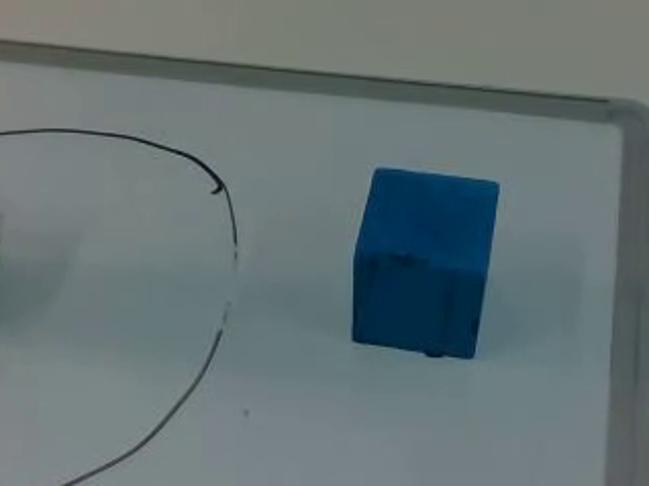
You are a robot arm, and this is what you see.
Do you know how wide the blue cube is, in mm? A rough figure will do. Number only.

49

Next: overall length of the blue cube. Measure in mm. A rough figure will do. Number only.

70

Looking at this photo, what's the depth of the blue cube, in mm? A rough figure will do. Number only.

466

